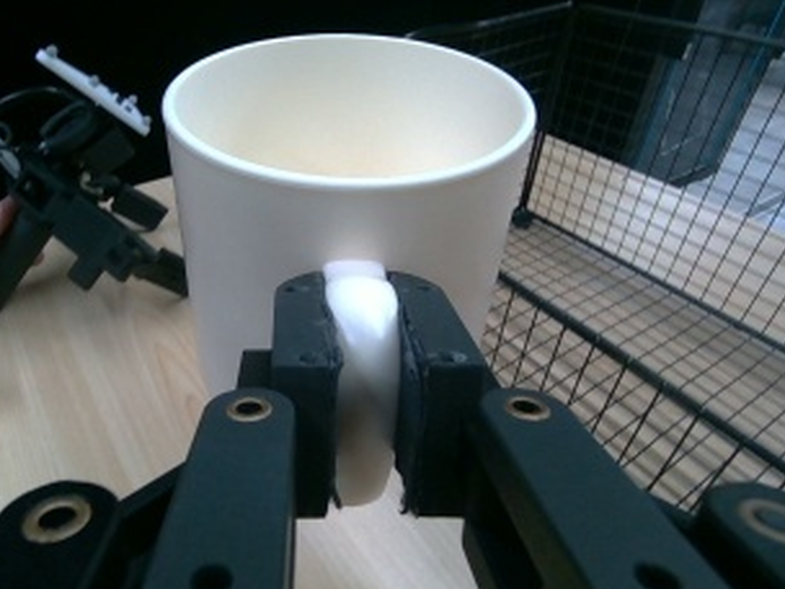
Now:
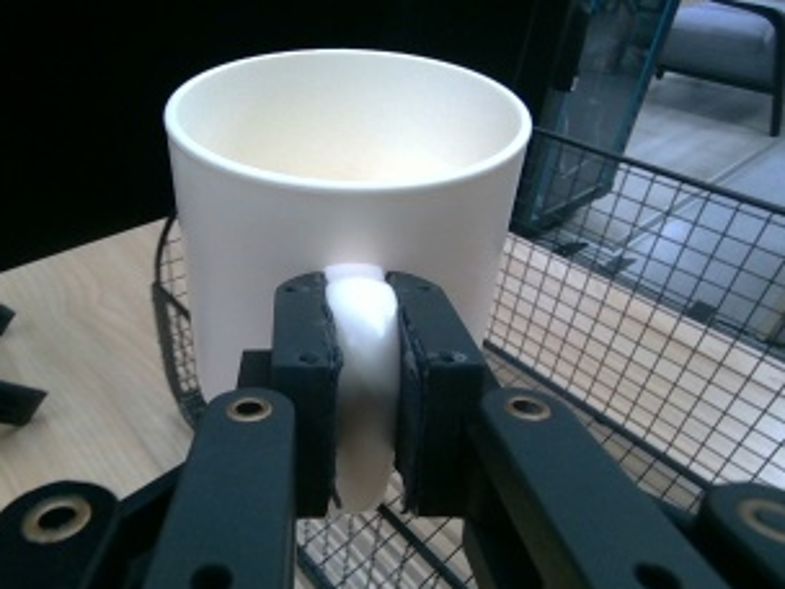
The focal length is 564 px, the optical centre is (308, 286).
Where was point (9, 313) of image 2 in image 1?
[163, 209]
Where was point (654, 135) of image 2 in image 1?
[767, 119]
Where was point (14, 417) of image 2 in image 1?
[180, 286]
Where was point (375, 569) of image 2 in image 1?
hidden
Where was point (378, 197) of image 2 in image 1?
moved
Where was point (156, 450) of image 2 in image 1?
hidden
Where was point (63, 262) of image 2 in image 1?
hidden
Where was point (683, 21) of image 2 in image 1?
out of view
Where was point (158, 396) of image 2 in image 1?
hidden
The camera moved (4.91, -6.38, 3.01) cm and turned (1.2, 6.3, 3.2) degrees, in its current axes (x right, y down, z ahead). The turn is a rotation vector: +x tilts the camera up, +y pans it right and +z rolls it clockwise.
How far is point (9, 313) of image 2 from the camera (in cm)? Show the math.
Match in image 1: (163, 209)
Lens distortion: small
Corrected for the turn = (163, 209) rotated by (-1.2, -6.3, -3.2) degrees = (91, 229)
Parallax in y = 229 - 313 = -84 px
Pixels from centre = 229 - 286 = -57 px
Depth = (focal length * move down - pixels from centre * move ahead) / parallax = (564 * (-6.38) - (-57) * 3.01) / (-84) = (-3598.32 - (-171.57)) / (-84) = -3426.75 / (-84) = 40.8 cm
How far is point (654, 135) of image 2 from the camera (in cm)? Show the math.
Match in image 1: (767, 119)
Lens distortion: small
Corrected for the turn = (767, 119) rotated by (-1.2, -6.3, -3.2) degrees = (661, 122)
Parallax in y = 122 - 135 = -13 px
Pixels from centre = 122 - 286 = -164 px
Depth = (focal length * move down - pixels from centre * move ahead) / parallax = (564 * (-6.38) - (-164) * 3.01) / (-13) = (-3598.32 - (-493.64)) / (-13) = -3104.68 / (-13) = 238.8 cm
